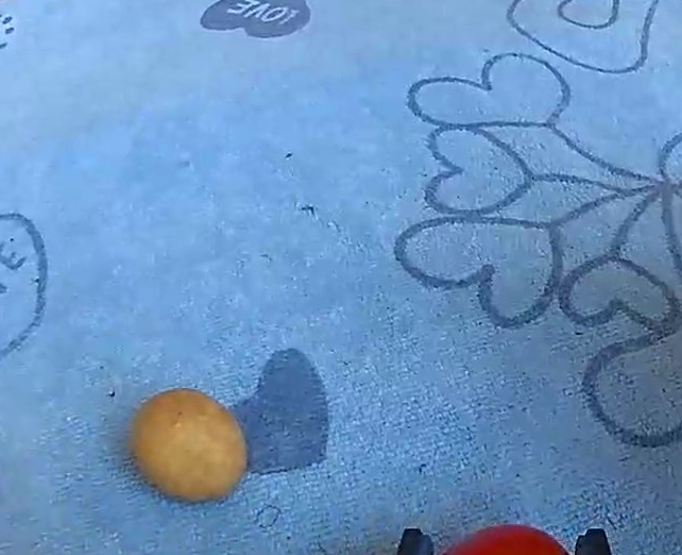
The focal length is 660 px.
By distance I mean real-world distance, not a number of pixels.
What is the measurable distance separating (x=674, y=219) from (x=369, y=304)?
110 millimetres

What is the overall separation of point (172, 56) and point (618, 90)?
8.92 inches

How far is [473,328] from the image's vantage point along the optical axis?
7.02 inches

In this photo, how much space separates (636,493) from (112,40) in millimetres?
367

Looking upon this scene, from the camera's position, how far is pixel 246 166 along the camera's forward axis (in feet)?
0.811

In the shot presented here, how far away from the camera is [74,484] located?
0.156m

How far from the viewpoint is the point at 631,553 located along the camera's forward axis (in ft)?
0.408

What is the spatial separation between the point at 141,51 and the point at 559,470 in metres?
0.314

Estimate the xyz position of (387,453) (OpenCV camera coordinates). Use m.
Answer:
(0.011, 0.042, 0.153)

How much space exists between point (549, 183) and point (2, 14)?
0.419 meters

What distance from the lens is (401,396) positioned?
0.164m

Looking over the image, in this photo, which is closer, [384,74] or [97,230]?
[97,230]

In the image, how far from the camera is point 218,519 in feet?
0.474

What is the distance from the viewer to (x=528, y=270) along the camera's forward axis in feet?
0.632

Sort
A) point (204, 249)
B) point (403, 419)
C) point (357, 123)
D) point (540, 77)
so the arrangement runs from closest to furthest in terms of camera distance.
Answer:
point (403, 419) < point (204, 249) < point (357, 123) < point (540, 77)

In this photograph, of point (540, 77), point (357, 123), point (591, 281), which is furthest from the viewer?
point (540, 77)

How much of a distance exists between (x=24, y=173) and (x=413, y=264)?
18.3 centimetres

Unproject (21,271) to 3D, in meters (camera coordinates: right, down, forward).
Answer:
(-0.118, -0.007, 0.220)

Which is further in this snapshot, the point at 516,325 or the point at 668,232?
the point at 668,232

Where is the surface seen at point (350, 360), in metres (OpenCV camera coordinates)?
(0.002, 0.022, 0.175)

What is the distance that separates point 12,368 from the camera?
0.188 meters

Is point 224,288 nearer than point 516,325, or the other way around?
point 516,325

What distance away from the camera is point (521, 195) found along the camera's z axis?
8.71 inches
